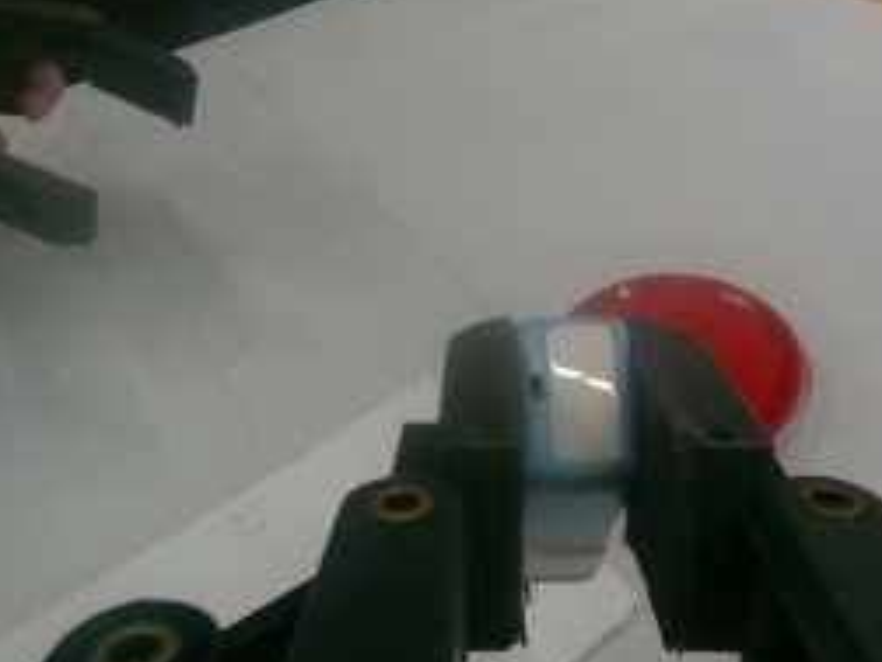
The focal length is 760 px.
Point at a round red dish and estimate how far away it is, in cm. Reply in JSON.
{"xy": [698, 302], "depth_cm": 24.9}
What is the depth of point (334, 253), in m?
0.313
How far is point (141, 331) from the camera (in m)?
0.294
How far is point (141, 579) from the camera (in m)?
0.217
